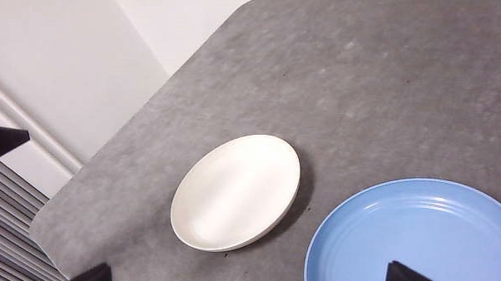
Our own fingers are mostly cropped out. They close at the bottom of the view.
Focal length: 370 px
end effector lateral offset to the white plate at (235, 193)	left 1.9 cm
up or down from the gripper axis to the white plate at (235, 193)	down
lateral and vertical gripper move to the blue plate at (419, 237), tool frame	right 17.0 cm / down 11.4 cm
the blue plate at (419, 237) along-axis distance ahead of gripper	22.8 cm
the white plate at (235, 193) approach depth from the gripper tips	39.5 cm
